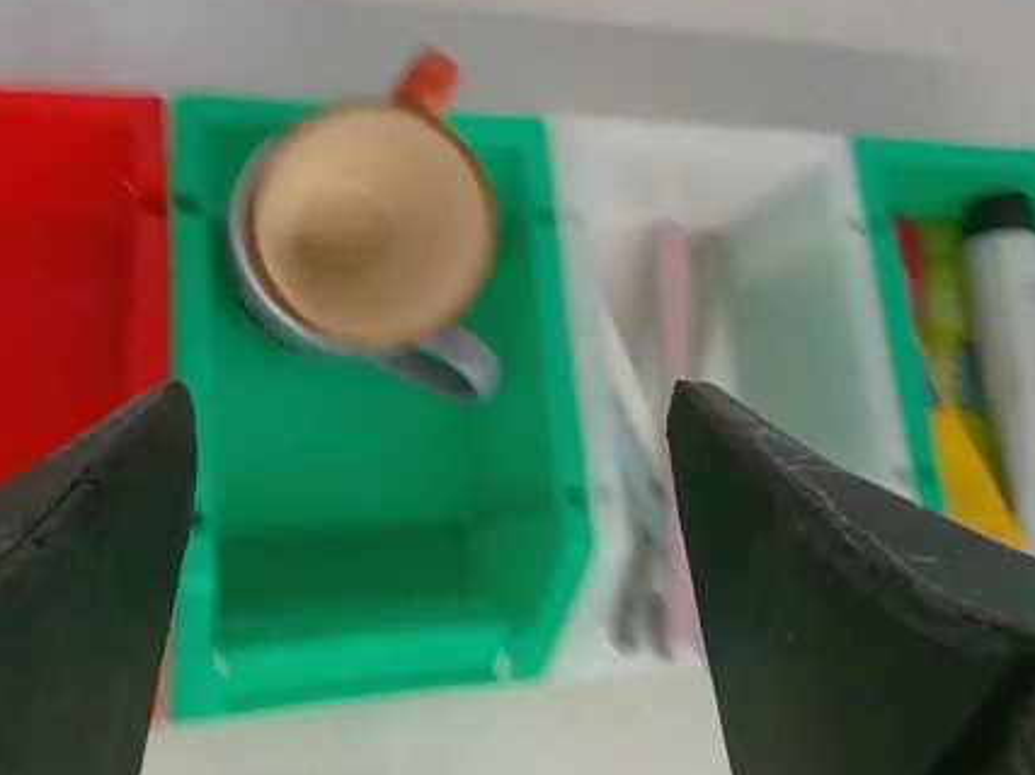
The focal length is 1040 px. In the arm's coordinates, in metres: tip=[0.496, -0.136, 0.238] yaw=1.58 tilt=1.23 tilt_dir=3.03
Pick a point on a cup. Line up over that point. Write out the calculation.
Cup: at (364, 204)
Where the gripper would land: (225, 538)
Offset right in the picture ≈ 0.018 m
Offset up in the picture ≈ 0.078 m
Picture right, in the arm's axes = (cos(yaw), sin(yaw)) = (cos(1.58), sin(1.58)) = (-0.009, 1.000)
Picture up, in the arm's axes = (-sin(yaw), cos(yaw)) = (-1.000, -0.009)
Move = offset right × picture right + offset up × picture up = 0.018 × (-0.009, 1.000) + 0.078 × (-1.000, -0.009) = (-0.078, 0.017) m
Goal = tip + move = (0.496, -0.136) + (-0.078, 0.017) = (0.418, -0.119) m
Distance to move = √((-0.078)² + 0.017²) = 0.080 m
Lined up already (within 0.02 m)? 0.080 ≥ 0.02, so no
